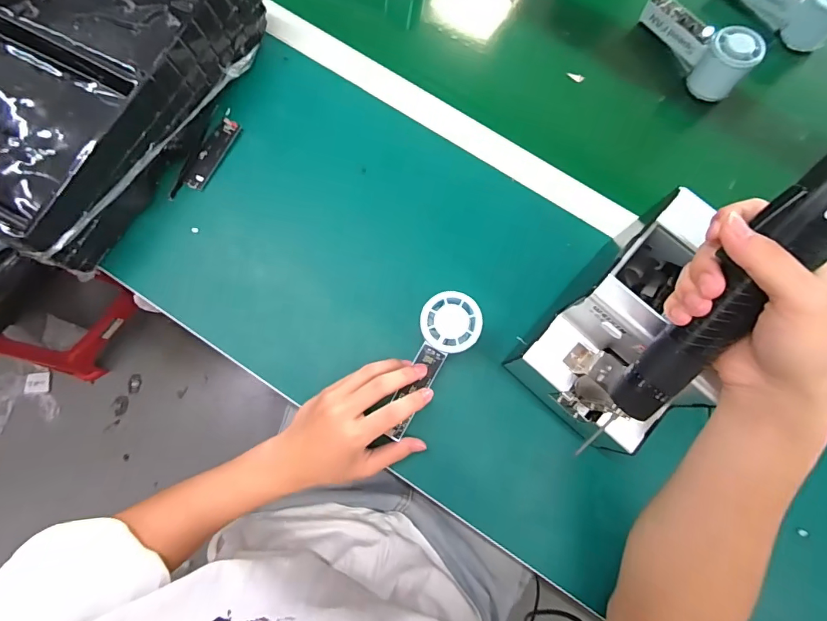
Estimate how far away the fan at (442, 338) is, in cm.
40.4
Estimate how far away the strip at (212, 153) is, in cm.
49.2
